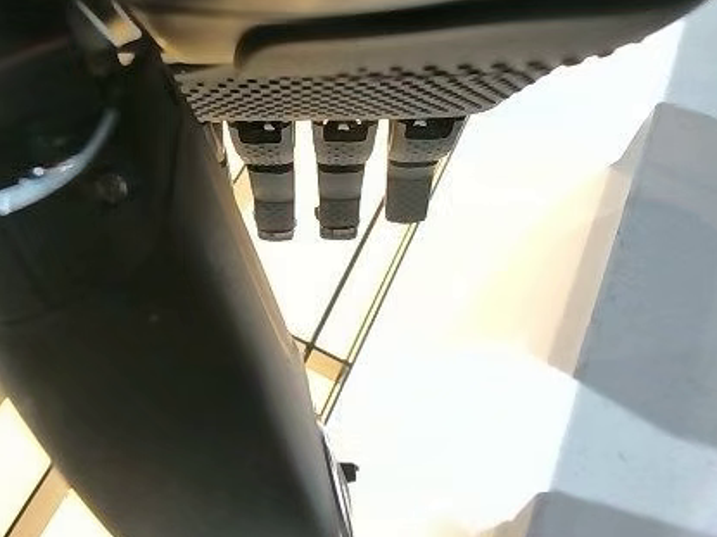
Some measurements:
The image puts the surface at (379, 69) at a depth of 7 centimetres.
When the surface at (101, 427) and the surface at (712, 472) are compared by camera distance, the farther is the surface at (712, 472).
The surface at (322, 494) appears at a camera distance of 8 centimetres.
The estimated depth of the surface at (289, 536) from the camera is 8 centimetres.
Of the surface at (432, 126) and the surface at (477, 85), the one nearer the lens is the surface at (477, 85).
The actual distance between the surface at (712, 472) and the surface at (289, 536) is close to 10 centimetres.
